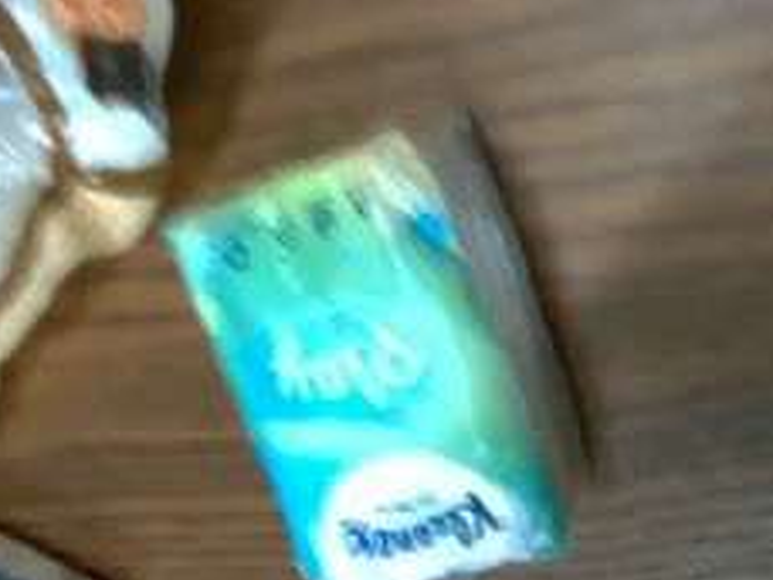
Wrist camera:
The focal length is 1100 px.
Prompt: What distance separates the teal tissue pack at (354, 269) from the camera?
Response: 0.174 m

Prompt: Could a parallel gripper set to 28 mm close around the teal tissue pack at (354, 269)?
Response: nope

